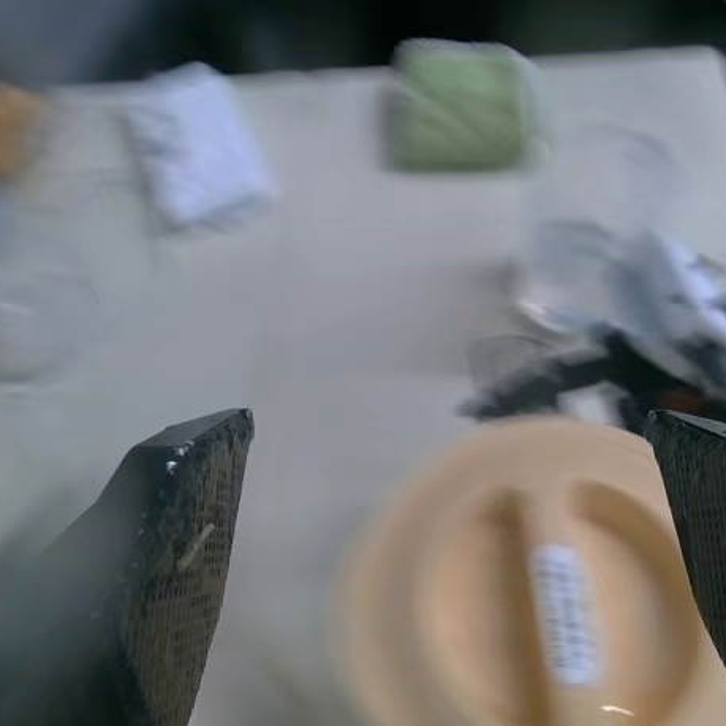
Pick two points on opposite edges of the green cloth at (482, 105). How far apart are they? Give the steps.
True span: about 11.6 cm
Opposite edges: (396, 105), (530, 105)
Span in the image = 530 - 396 = 134 px
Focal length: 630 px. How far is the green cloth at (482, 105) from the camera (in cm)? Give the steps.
Depth = focal length * true span / span in the image = 630 * 11.6 / 134 = 54.5 cm
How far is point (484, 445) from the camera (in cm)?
21.2
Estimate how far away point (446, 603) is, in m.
0.19
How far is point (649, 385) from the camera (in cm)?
27.3
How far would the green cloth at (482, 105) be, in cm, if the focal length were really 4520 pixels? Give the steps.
Depth = focal length * true span / span in the image = 4520 * 11.6 / 134 = 391.3 cm
